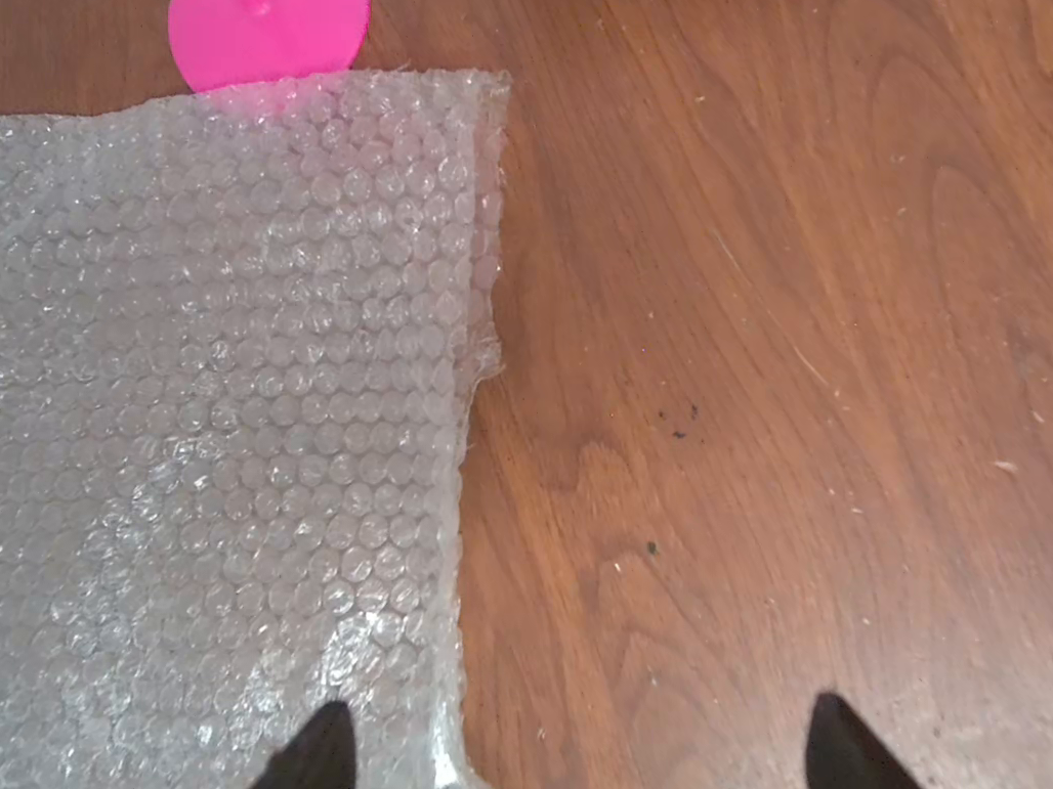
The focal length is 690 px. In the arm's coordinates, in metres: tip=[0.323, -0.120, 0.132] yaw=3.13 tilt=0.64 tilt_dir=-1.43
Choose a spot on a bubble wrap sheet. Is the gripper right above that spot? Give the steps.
Bubble wrap sheet: pixel (45, 384)
Where the gripper would land: (632, 565)
Error right in the image ≈ -0.198 m
Error up in the image ≈ 0.054 m
Image right, in the arm's axes = (cos(yaw), sin(yaw)) = (cos(3.13), sin(3.13)) = (-1.000, 0.012)
Image up, in the arm's axes = (-sin(yaw), cos(yaw)) = (-0.012, -1.000)
Move = error right × image right + error up × image up = -0.198 × (-1.000, 0.012) + 0.054 × (-0.012, -1.000) = (0.197, -0.056) m
Target = tip + move = (0.323, -0.120) + (0.197, -0.056) = (0.520, -0.176) m
Distance to move = √(0.197² + (-0.056)²) = 0.205 m
Lined up (within 0.02 m)? 0.205 ≥ 0.02, so no
